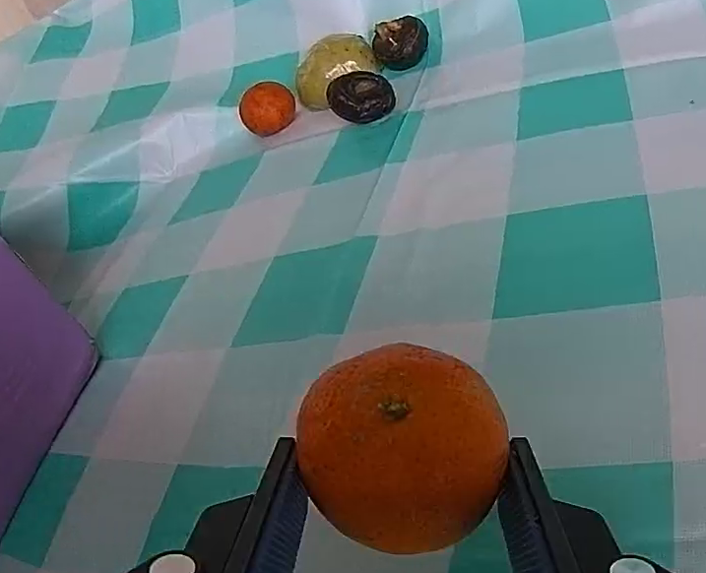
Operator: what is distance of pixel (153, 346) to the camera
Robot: Close to 11.3in.
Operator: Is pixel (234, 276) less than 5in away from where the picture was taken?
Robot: no
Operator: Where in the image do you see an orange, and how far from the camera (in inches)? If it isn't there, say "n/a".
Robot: (403, 445), 4.0in
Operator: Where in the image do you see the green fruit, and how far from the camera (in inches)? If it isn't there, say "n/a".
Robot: (338, 68), 15.4in
